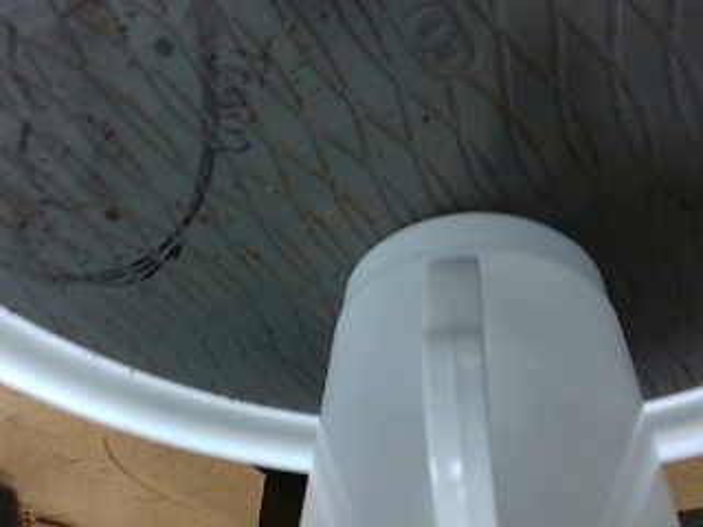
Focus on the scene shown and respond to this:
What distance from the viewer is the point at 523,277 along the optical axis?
0.14m

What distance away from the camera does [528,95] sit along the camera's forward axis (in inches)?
4.96

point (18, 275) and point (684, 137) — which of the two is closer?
point (684, 137)

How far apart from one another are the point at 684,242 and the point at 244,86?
100mm

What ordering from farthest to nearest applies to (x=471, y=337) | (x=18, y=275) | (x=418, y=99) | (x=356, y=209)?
(x=18, y=275) → (x=356, y=209) → (x=418, y=99) → (x=471, y=337)

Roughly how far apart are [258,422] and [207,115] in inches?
4.18

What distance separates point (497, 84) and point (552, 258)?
0.04 meters

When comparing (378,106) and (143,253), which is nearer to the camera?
(378,106)

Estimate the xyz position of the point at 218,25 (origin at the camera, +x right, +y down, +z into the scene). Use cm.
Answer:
(-2.6, -4.2, 12.0)

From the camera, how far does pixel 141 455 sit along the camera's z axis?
2.049ft

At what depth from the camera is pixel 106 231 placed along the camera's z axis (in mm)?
158

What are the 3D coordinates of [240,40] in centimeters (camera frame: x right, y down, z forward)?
(-2.2, -4.0, 12.2)

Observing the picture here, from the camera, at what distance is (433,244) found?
0.471ft

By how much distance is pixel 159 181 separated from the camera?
0.481ft

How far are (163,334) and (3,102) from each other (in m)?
0.07

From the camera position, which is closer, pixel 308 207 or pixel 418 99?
pixel 418 99

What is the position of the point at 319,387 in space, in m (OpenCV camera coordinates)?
(-0.013, 0.037, 0.198)

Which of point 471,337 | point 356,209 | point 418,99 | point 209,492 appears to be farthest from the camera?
point 209,492

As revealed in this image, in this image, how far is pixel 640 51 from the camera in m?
0.12

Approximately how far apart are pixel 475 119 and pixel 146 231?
0.08 m

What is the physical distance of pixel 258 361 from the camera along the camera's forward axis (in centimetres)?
19.1

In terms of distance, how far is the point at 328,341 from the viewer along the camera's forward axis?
0.601 feet

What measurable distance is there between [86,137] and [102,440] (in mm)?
532
